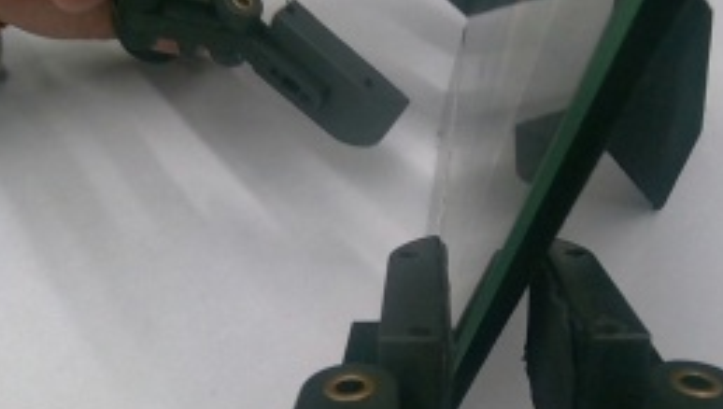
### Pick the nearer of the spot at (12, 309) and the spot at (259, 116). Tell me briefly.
Should be the spot at (12, 309).

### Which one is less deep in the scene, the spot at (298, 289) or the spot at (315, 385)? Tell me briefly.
Looks like the spot at (315, 385).

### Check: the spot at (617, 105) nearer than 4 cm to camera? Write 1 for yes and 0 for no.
0

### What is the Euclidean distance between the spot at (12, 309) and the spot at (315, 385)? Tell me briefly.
About 16.7 cm.

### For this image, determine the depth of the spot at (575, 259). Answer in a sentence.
Its depth is about 8.9 cm.

